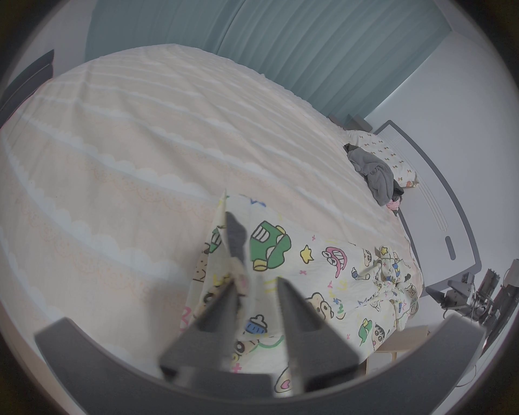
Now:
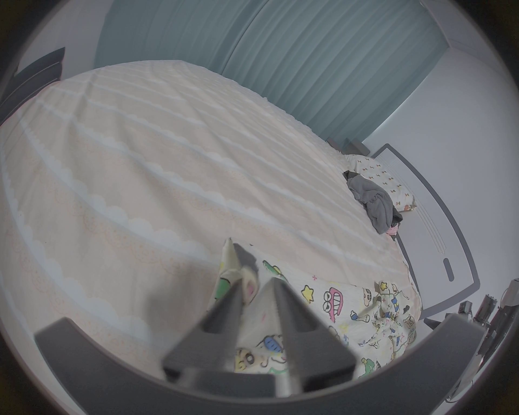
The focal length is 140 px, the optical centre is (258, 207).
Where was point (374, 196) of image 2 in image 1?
[374, 168]
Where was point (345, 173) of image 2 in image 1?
[345, 146]
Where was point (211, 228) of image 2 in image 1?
[210, 176]
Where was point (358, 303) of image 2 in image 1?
[357, 261]
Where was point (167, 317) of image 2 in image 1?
[166, 248]
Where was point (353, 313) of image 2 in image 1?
[353, 269]
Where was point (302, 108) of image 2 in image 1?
[301, 84]
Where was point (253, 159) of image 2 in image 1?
[250, 124]
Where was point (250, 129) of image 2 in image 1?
[246, 100]
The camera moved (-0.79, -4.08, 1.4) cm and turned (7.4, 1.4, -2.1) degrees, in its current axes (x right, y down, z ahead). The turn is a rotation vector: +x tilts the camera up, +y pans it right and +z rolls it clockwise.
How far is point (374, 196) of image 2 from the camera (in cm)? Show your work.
Match in image 1: (374, 168)
Lens distortion: too large to triangulate
Depth by eye ≈ 54.0 cm
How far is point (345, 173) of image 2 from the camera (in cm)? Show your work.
Match in image 1: (345, 146)
Lens distortion: too large to triangulate
Depth by eye ≈ 68.3 cm
